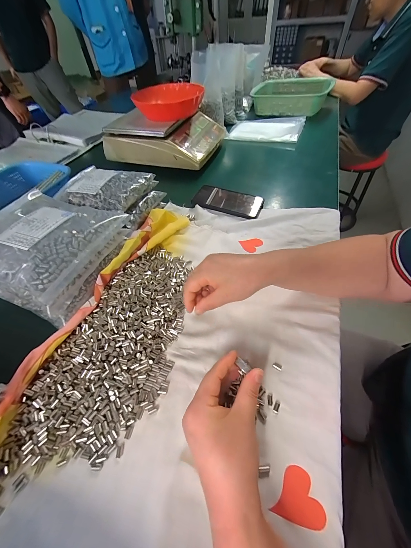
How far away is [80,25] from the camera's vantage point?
1282 millimetres

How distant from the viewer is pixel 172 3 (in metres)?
0.975

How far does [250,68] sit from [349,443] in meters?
1.362

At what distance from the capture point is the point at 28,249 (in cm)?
29.5

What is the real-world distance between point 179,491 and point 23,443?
18.7 cm

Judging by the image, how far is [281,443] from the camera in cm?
23.2

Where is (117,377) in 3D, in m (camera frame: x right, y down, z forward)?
(-0.115, 0.134, 0.277)

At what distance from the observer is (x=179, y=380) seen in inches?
11.02

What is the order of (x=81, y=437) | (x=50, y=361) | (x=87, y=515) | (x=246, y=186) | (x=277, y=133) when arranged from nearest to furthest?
1. (x=87, y=515)
2. (x=81, y=437)
3. (x=50, y=361)
4. (x=246, y=186)
5. (x=277, y=133)

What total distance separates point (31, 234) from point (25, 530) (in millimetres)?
333

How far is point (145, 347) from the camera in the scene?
0.301 m

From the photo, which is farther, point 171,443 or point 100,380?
point 100,380

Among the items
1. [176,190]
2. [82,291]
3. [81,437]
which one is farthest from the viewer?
[176,190]

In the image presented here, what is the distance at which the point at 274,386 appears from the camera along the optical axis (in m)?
0.268

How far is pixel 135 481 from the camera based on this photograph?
0.222 m

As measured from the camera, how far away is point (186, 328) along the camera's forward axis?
0.326 meters

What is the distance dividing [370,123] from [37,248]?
144.6 centimetres

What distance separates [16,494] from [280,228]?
1.750ft

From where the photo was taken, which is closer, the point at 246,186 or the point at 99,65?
the point at 246,186

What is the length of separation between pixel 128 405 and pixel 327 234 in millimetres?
447

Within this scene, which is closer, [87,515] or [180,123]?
[87,515]

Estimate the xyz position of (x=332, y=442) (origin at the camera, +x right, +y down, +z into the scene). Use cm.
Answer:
(13.6, 18.1, 22.9)

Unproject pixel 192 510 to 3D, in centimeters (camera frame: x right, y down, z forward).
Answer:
(-1.3, 23.0, 20.7)
